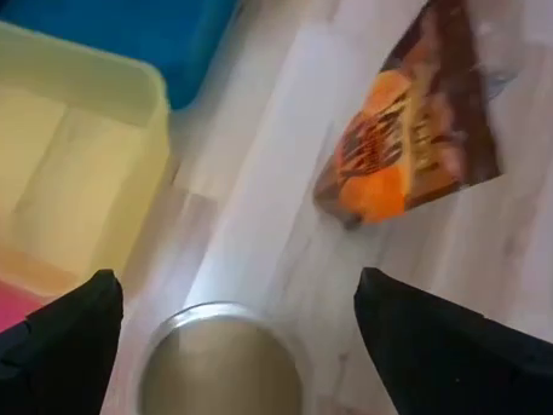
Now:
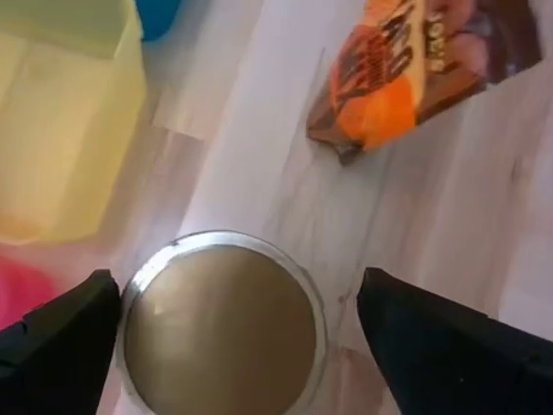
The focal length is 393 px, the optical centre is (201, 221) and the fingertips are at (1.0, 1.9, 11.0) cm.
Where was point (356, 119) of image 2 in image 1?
[356, 195]
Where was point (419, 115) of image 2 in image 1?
[407, 202]
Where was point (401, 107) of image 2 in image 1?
[392, 192]
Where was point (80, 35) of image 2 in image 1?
[116, 104]
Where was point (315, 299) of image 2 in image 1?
[305, 366]
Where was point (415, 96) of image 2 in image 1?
[404, 185]
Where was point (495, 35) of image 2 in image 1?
[467, 147]
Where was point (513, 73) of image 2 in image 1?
[482, 180]
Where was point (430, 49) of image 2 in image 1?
[416, 147]
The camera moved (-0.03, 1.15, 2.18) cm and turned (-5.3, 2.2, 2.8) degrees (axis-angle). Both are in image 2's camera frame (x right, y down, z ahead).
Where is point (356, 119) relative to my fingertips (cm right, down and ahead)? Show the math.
Same point in image 1: (356, 195)
Lens distortion: small
With the camera's turn undone = (356, 195) rotated by (5.3, -2.2, -2.8) degrees = (338, 152)
Shift in y = 152 - 119 = 33 px
Pixels from centre = 152 - 221 = -69 px
Depth = (focal length * move down - pixels from centre * move ahead) / shift = (393 * 1.15 - (-69) * 2.18) / 33 = (451.95 - (-150.42)) / 33 = 602.37 / 33 = 18.3 cm
Right of the camera = (x - centre x) * depth / focal length = (356 - 201) * 18.3 / 393 = 7.2 cm
Down from the camera = (y - centre y) * depth / focal length = (119 - 221) * 18.3 / 393 = -4.7 cm
From the fingertips = (right, down, depth) - fingertips = (7.2, -4.7, 18.3) - (1.0, 1.9, 11.0) = (6.2, -6.6, 7.3) cm
Between the fingers? no
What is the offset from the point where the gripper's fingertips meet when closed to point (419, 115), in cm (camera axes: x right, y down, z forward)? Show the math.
Same point in image 1: (407, 202)
Lens distortion: small
With the camera's turn undone = (407, 202) rotated by (5.3, -2.2, -2.8) degrees = (388, 156)
Shift in y = 156 - 115 = 41 px
Pixels from centre = 156 - 221 = -65 px
Depth = (focal length * move down - pixels from centre * move ahead) / shift = (393 * 1.15 - (-65) * 2.18) / 41 = (451.95 - (-141.7)) / 41 = 593.65 / 41 = 14.5 cm
Right of the camera = (x - centre x) * depth / focal length = (419 - 201) * 14.5 / 393 = 8.0 cm
Down from the camera = (y - centre y) * depth / focal length = (115 - 221) * 14.5 / 393 = -3.9 cm
From the fingertips = (right, down, depth) - fingertips = (8.0, -3.9, 14.5) - (1.0, 1.9, 11.0) = (7.0, -5.8, 3.5) cm
Between the fingers? no
